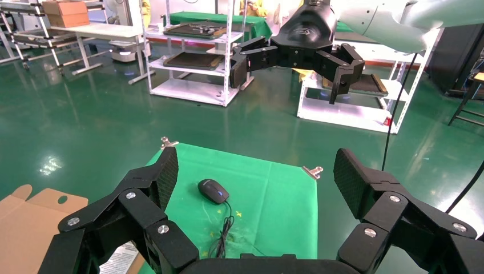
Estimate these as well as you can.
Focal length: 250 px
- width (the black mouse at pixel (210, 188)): 52 mm
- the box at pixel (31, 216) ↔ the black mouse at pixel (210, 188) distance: 468 mm
